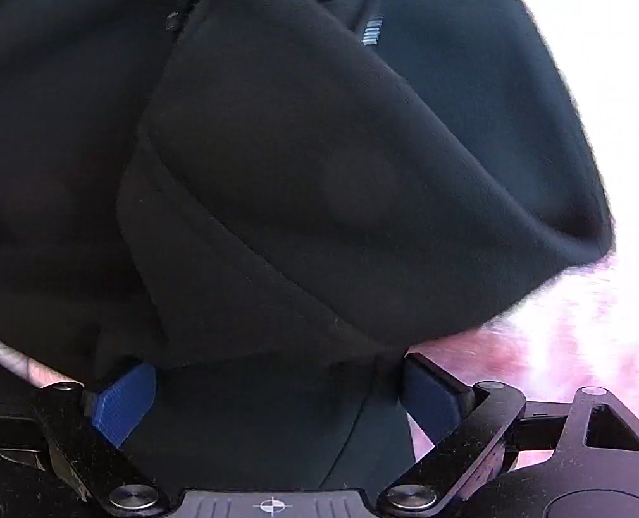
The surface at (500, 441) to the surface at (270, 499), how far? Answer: 4.3 centimeters
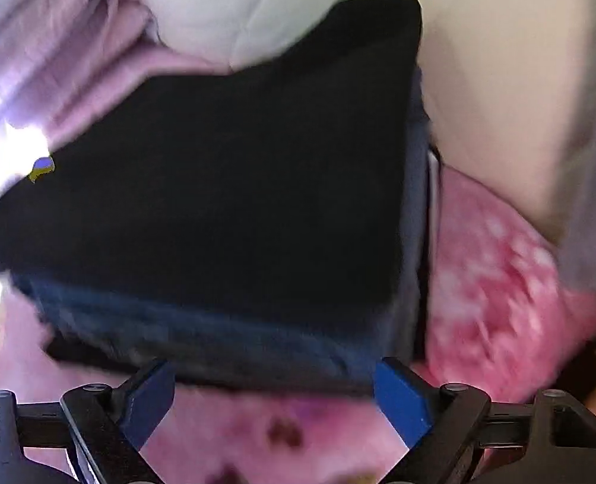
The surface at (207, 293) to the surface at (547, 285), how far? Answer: 25.4 centimeters
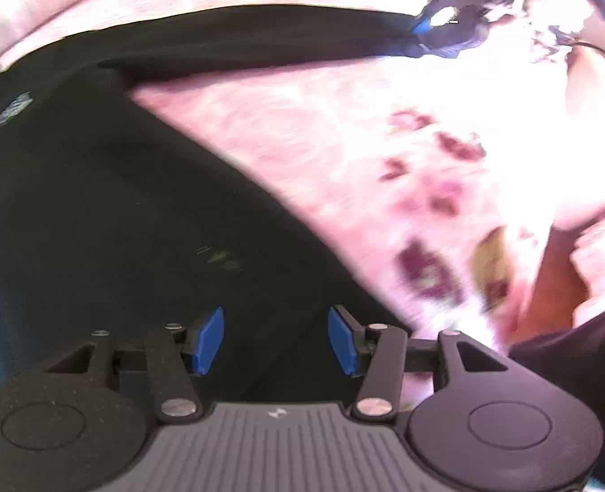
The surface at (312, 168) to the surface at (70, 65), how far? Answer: 34.0 centimeters
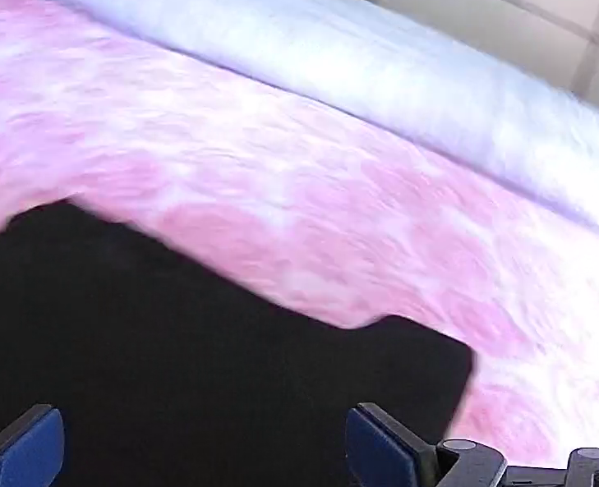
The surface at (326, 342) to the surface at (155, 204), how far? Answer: 21.2 centimeters
